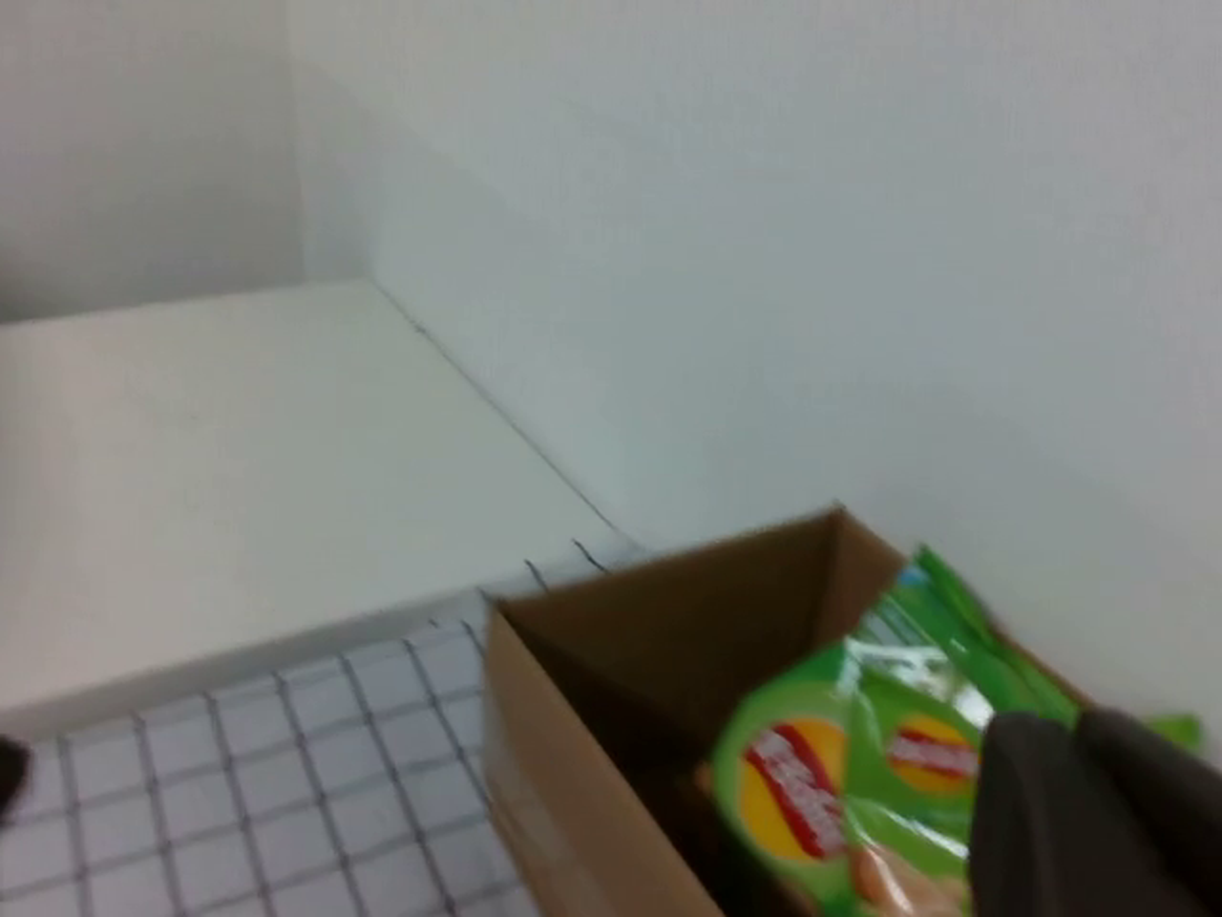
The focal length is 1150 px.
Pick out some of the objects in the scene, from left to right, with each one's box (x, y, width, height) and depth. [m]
brown cardboard box: [485, 510, 418, 407], 0.635 m
green snack bag: [712, 567, 281, 350], 0.542 m
green snack bag: [844, 672, 136, 245], 0.507 m

